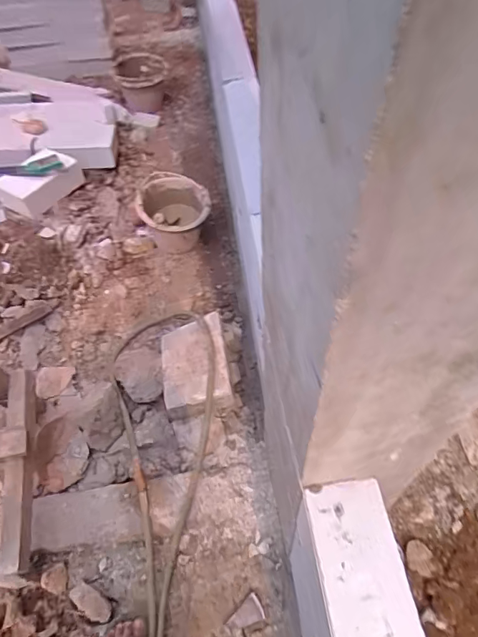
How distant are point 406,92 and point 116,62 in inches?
74.82

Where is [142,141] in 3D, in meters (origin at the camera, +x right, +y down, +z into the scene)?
(-0.421, -0.768, 1.897)

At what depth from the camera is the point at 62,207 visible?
154.3 centimetres

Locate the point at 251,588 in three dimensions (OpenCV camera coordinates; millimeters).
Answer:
(29, 634, 1027)

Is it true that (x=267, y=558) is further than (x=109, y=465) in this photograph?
No

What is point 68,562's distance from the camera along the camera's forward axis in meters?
1.080

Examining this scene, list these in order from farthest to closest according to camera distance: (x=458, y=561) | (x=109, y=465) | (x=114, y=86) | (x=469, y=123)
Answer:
(x=114, y=86)
(x=109, y=465)
(x=458, y=561)
(x=469, y=123)

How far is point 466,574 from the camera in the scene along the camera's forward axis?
1023 millimetres

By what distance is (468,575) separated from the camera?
102.2 centimetres

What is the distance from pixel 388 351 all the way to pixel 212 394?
3.025 feet

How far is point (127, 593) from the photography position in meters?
1.049

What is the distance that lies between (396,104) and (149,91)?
1.984m

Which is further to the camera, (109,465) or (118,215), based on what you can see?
(118,215)

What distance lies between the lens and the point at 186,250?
5.264 feet

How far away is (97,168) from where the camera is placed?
1.672 metres

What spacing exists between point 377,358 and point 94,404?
1.062m

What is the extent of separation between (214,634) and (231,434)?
0.480 metres

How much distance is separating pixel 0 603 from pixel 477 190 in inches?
49.10

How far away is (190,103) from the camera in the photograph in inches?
79.54

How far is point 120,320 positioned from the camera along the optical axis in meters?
1.475

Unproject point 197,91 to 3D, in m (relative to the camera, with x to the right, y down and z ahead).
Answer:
(-0.190, -1.028, 1.984)

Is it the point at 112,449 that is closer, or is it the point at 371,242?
the point at 371,242

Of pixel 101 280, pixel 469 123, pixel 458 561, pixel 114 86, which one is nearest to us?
pixel 469 123
